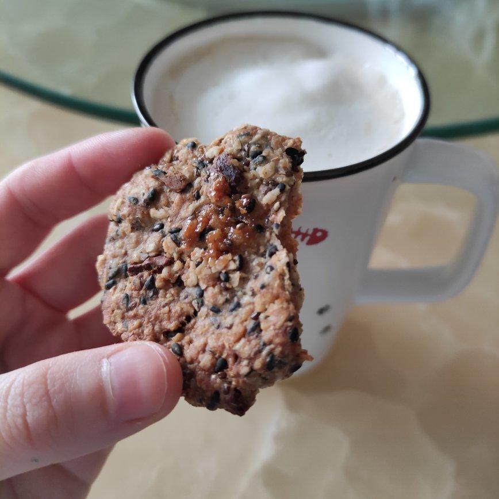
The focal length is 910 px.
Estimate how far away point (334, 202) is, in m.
0.22
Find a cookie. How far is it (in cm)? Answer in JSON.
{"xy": [211, 263], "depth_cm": 19.7}
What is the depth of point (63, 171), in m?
0.27
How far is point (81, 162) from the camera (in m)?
0.27
